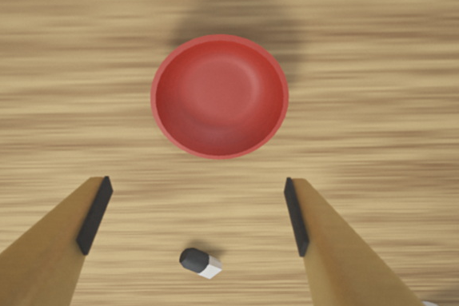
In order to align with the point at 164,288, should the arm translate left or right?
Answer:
Hmm, left.
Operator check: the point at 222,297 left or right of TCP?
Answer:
Going by the photo, right.
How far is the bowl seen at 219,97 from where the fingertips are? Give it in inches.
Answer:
It's 3.7 in.
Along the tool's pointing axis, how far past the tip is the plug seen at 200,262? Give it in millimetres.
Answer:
77 mm from the fingertips.
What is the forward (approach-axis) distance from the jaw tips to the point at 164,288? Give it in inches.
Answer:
The point at 164,288 is 3.5 in ahead.
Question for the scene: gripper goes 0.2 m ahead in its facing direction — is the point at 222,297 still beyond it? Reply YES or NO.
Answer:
NO
